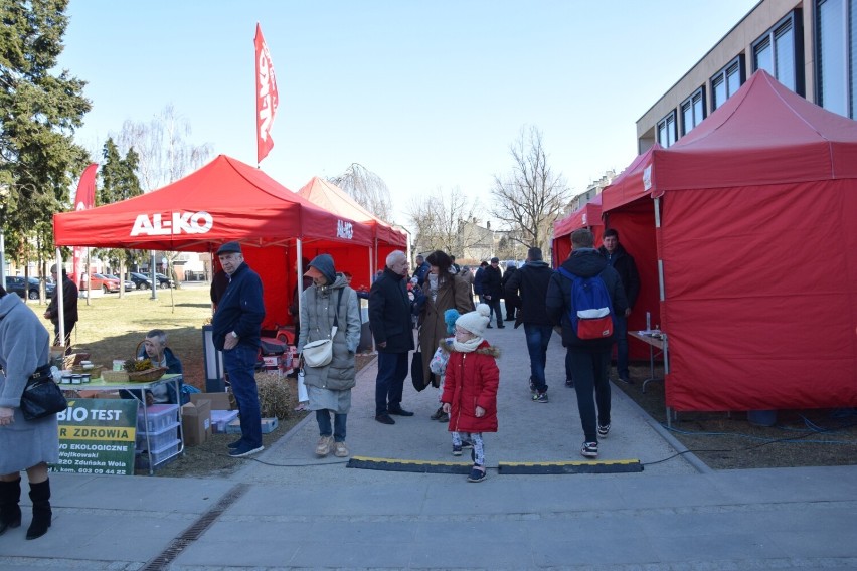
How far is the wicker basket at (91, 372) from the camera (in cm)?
594.1
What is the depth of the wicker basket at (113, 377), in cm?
571.1
